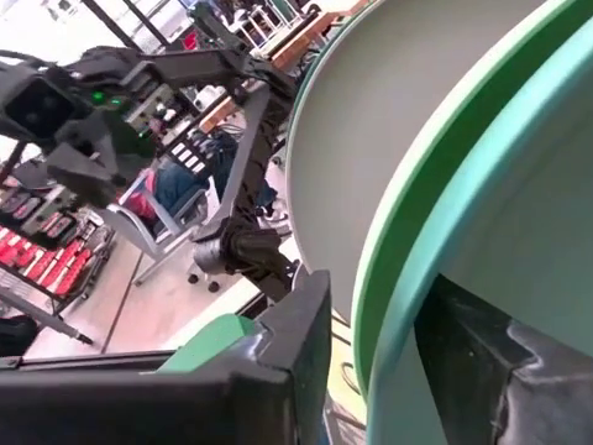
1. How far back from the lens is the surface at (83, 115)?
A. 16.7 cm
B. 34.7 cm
B
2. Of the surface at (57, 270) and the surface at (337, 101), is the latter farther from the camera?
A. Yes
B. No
B
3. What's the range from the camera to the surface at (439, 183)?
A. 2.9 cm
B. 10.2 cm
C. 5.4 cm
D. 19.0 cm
B
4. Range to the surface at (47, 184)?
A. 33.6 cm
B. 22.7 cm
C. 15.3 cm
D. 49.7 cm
A
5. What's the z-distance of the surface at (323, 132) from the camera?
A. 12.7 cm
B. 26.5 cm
B
